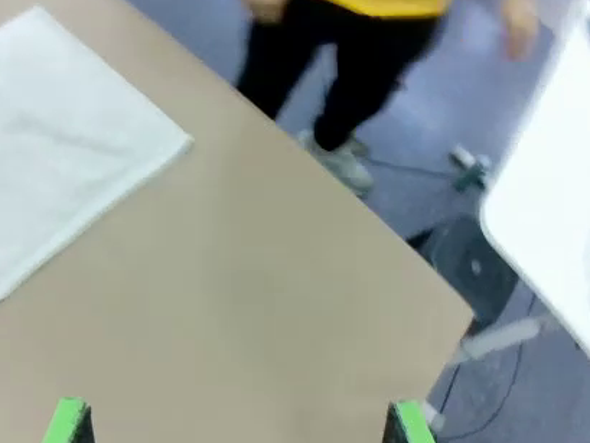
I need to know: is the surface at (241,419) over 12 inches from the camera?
yes
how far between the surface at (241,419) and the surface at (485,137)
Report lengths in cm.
They're about 201.5 centimetres apart.
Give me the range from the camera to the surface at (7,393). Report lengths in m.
Maybe 0.480 metres.
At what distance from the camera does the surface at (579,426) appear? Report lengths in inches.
The depth is 70.6 inches.
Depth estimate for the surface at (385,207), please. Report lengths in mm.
1878 millimetres from the camera.
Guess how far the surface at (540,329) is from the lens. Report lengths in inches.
I'd estimate 39.3 inches.
